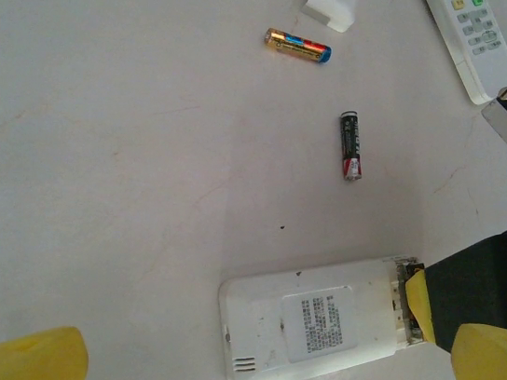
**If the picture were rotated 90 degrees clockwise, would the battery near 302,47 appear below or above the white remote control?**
above

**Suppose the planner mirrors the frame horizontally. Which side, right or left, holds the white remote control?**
left

